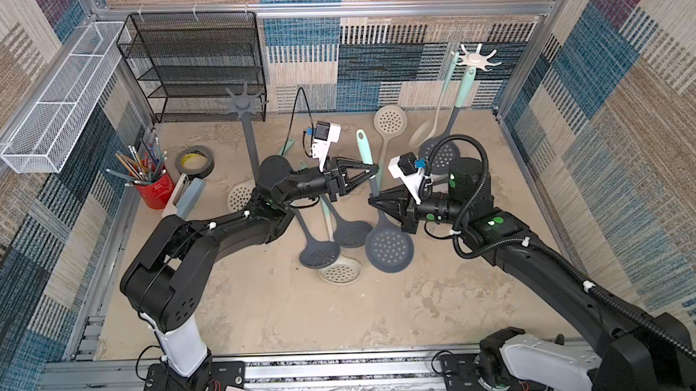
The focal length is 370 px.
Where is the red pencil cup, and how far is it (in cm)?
(154, 186), 93.2 cm
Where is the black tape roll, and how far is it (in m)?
(210, 159), 1.088 m
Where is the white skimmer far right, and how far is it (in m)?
(390, 121), 1.175 m
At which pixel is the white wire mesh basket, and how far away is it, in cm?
(44, 138), 72.0 cm
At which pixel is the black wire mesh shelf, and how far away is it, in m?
(188, 65), 1.102 m
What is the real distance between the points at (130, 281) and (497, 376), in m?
0.654
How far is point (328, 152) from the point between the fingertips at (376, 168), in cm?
10.1
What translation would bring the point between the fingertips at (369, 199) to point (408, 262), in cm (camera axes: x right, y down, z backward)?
8.4, 13.3, -1.3
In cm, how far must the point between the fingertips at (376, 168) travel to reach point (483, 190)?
19.6
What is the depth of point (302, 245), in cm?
93.5
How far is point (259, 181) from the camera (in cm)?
64.6
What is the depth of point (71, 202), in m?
0.866
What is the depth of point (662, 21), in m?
0.681
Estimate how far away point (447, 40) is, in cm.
106.4
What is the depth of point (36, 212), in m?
0.755
